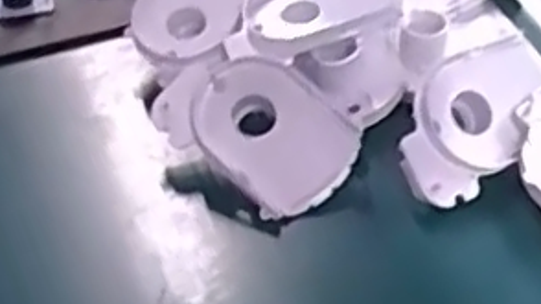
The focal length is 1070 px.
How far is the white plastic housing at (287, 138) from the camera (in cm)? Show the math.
Edge pixels: (212, 73), (333, 193)
True span ≈ 8.8 cm
Apparent span = √((333 - 212)² + (193 - 73)²) = 170 px
Distance = focal length × true span / apparent span = 1070 × 8.8 / 170 = 55.4 cm
